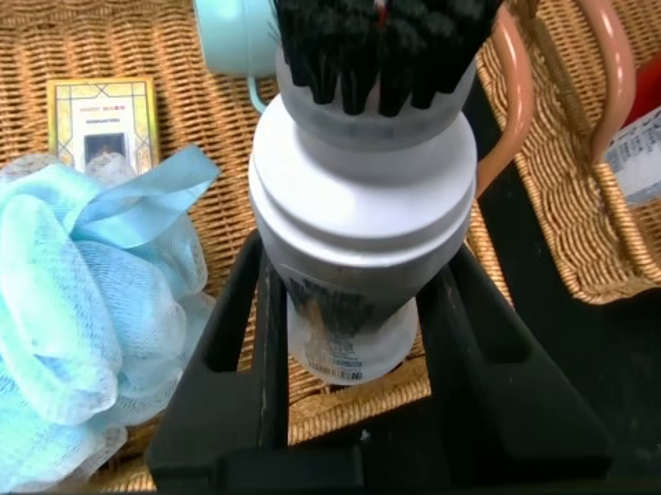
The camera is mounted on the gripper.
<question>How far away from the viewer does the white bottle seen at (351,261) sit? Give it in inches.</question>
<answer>3.1 in</answer>
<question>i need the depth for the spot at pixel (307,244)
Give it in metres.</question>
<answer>0.079 m</answer>
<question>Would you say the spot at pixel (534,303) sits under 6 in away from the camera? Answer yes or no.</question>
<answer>no</answer>
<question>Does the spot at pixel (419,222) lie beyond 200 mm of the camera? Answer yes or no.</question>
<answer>no</answer>
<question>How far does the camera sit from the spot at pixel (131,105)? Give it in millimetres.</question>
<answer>264 mm</answer>
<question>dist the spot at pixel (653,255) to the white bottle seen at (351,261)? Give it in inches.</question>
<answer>14.2 in</answer>
